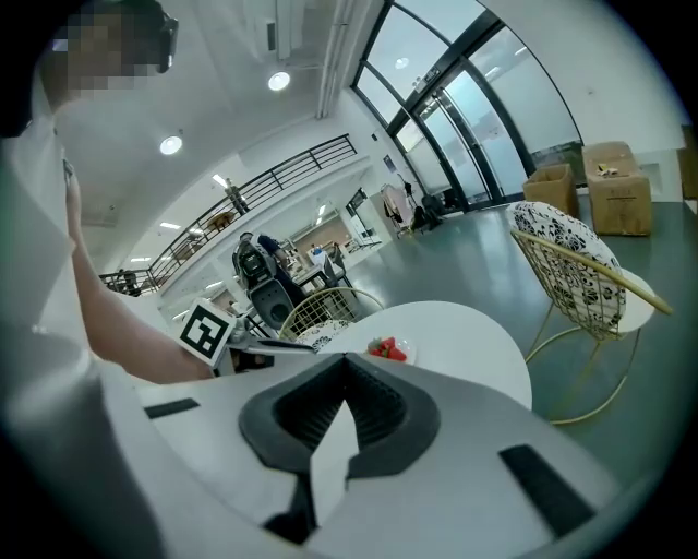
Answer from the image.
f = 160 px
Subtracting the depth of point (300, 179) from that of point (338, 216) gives 5 ft.
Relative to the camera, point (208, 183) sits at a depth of 12 ft.
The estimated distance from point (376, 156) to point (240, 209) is 13 ft.
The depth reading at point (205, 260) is 12 ft.
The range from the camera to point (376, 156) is 13 ft.
